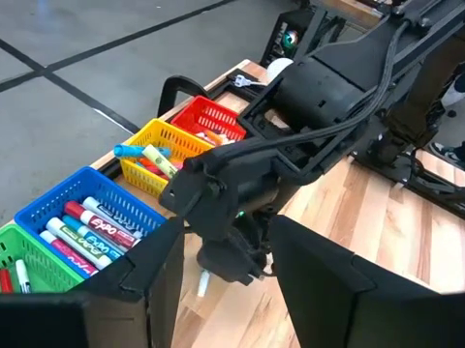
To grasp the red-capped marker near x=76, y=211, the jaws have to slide left.
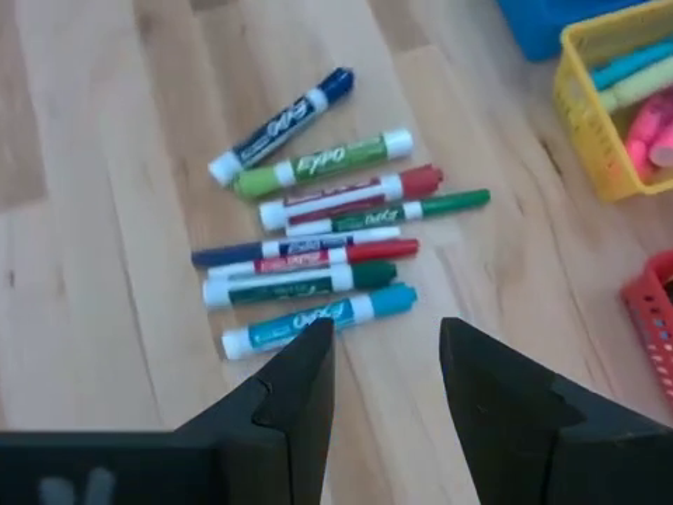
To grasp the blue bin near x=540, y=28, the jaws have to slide right.
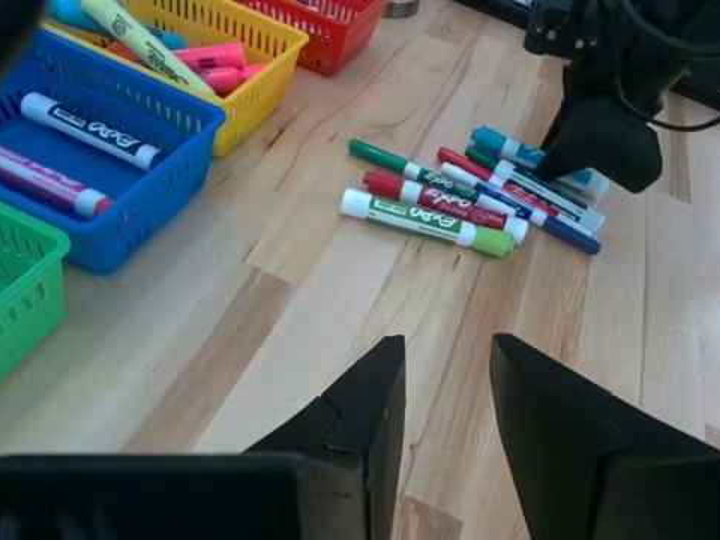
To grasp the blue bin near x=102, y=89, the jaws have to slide left.
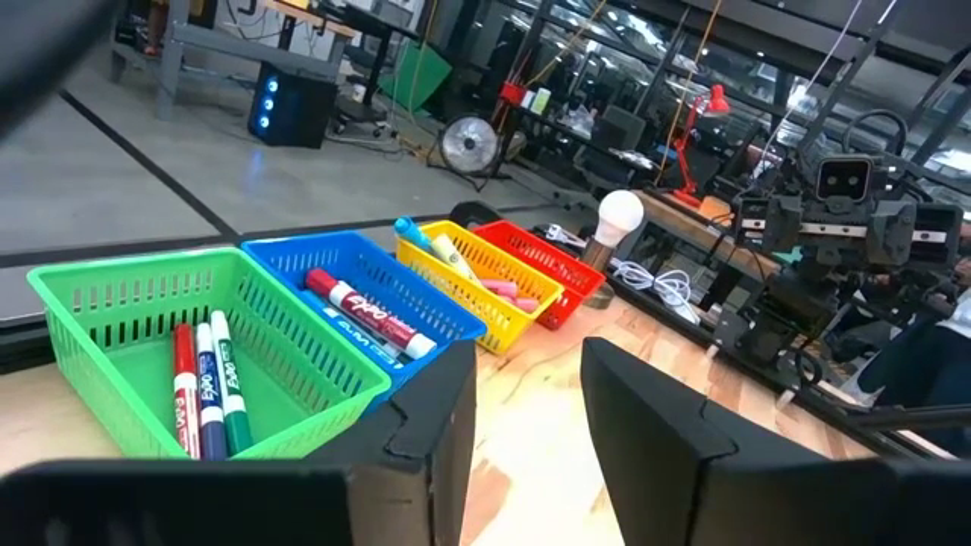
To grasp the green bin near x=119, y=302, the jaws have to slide left.
